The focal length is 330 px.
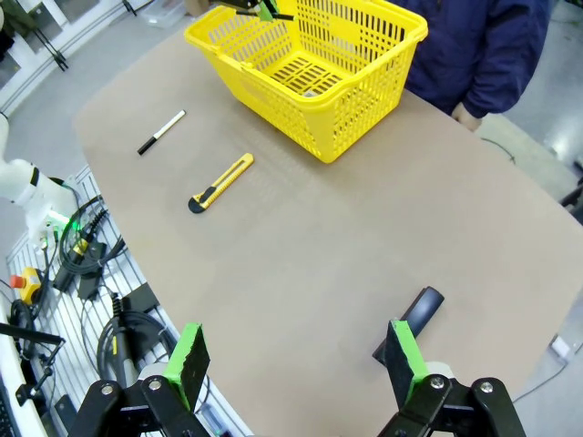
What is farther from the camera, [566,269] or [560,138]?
[560,138]

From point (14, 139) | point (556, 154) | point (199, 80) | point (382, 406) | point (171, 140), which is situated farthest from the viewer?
point (14, 139)

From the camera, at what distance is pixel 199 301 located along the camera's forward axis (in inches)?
19.59

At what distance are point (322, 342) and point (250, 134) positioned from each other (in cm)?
39.8

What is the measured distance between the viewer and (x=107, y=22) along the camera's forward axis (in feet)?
9.878

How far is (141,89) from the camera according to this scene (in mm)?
765

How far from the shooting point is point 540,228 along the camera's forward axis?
43.0 centimetres

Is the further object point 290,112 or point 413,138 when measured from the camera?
point 413,138

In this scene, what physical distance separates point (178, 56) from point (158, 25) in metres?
2.440

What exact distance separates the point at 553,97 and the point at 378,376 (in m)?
2.193

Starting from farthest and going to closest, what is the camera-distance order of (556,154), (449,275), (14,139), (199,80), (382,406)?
(14,139) → (556,154) → (199,80) → (449,275) → (382,406)

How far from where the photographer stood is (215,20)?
519 mm

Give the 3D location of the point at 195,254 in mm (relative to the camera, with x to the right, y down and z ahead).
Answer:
(-160, 46, 532)

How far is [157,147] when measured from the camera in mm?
656

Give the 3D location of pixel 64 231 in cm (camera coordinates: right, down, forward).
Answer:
(-62.3, 1.3, 75.8)

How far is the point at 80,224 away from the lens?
79.5 cm

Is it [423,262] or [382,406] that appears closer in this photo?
[382,406]

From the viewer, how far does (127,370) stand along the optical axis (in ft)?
1.852

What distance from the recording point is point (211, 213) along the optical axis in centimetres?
55.8

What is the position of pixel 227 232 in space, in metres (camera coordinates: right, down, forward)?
(-0.106, 0.009, 0.536)

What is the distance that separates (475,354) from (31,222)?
1052 mm

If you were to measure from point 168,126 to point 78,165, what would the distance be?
1900 mm

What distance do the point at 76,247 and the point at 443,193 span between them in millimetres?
849
